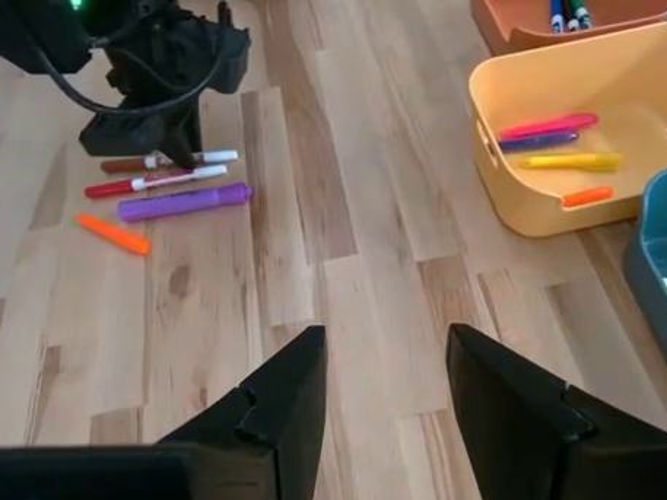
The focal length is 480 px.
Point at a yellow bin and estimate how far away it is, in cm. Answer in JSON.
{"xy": [635, 75], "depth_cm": 41.5}
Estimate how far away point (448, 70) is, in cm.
50.1
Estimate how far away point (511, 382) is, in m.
0.075
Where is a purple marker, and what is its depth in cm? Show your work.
Pixel: (203, 198)
Endpoints: (118, 212), (251, 191)
Size in pixels = √((251 − 118)² + (212 − 191)²) = 135 px
True size ≈ 12.2 cm
Depth = focal length × true size ÷ size in pixels = 480 × 12.2 ÷ 135 = 43.4 cm
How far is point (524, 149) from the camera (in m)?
0.432
